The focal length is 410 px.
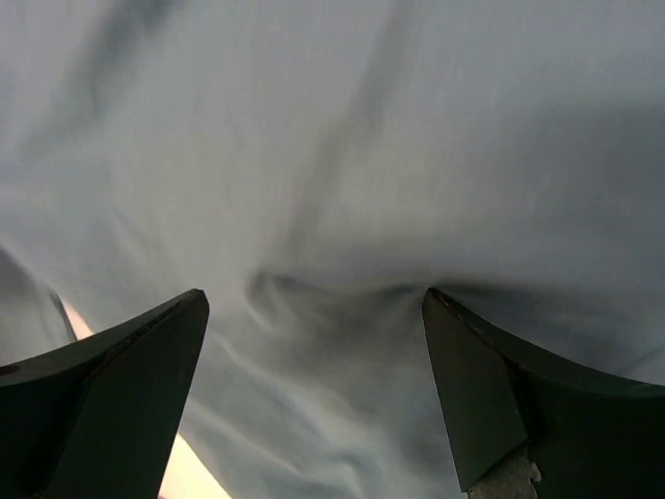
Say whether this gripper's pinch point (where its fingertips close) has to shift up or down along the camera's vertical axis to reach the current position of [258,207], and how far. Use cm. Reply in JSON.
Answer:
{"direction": "up", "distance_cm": 3.7}

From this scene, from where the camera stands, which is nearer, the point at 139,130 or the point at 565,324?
the point at 565,324

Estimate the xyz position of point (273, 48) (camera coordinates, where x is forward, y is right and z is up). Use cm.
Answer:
(14.3, -2.1, 7.3)

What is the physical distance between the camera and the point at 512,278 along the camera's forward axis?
130 mm

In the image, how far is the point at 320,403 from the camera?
0.638 feet

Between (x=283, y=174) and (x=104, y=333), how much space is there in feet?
0.284

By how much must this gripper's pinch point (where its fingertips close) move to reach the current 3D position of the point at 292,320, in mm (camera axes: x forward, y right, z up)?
(35, -12, -13)

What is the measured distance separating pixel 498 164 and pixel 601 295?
0.162 feet

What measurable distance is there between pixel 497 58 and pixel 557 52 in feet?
0.049

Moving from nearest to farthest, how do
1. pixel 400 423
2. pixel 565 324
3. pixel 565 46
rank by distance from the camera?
pixel 565 46 < pixel 565 324 < pixel 400 423

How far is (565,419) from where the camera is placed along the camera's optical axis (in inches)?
2.41

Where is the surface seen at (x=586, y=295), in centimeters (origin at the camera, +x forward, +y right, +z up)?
(12.2, 7.7, -1.2)

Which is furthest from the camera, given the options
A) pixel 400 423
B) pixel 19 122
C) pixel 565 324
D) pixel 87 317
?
pixel 87 317

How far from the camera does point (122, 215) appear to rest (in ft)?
0.718

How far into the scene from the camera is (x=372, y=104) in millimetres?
133

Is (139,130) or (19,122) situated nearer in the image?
(139,130)

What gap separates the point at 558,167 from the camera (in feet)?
0.374

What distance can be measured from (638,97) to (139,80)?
0.603ft

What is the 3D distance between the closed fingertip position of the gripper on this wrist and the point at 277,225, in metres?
0.039

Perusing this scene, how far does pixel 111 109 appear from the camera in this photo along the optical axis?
194 millimetres

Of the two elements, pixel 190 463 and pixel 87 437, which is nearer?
pixel 87 437

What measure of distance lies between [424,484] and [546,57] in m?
0.172

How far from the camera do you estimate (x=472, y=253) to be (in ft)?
0.440

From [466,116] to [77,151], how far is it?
20.4cm

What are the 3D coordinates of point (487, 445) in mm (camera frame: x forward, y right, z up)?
(91, 35, -43)

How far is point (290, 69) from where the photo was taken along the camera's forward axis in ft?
0.468

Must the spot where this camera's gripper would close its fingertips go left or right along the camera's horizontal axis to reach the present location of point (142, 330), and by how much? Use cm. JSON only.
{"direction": "left", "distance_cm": 4.1}
